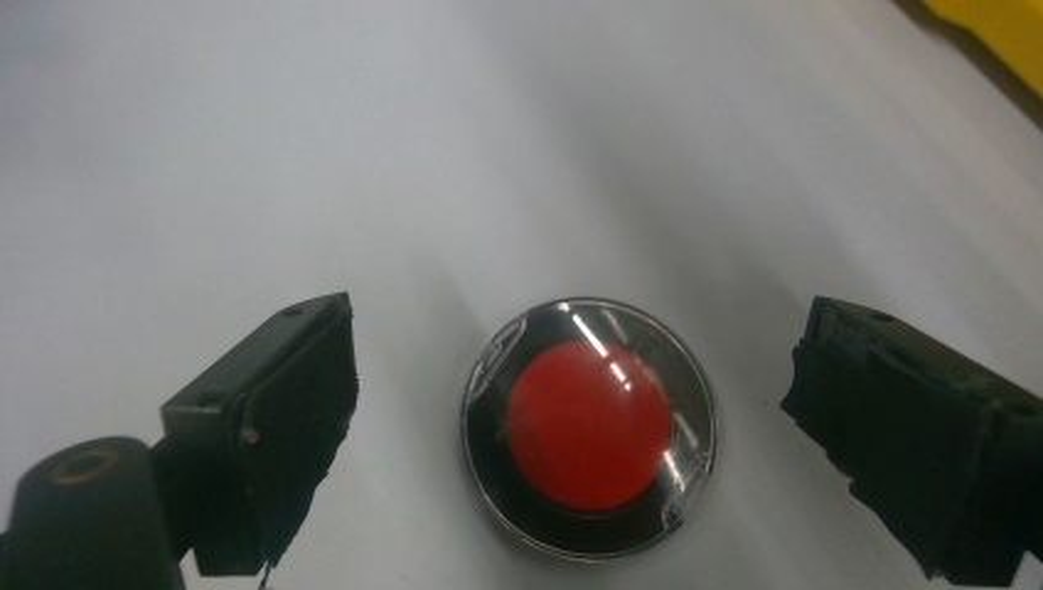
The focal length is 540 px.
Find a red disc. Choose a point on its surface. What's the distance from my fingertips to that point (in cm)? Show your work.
Where the fingertips would meet: pixel (562, 325), depth ~ 11.2 cm
Red disc: pixel (589, 411), depth ~ 13.0 cm
Ahead = object depth - fingertip depth = 13.0 - 11.2 = 1.8 cm
Right of the fingertips ~ 0.8 cm
Down from the fingertips ~ 2.2 cm
Straight-line distance = sqrt(ahead**2 + right**2 + down**2) = sqrt(1.8**2 + 0.8**2 + 2.2**2) = 3.0 cm
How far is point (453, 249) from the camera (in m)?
0.149
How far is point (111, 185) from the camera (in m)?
0.154
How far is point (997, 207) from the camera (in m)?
0.153
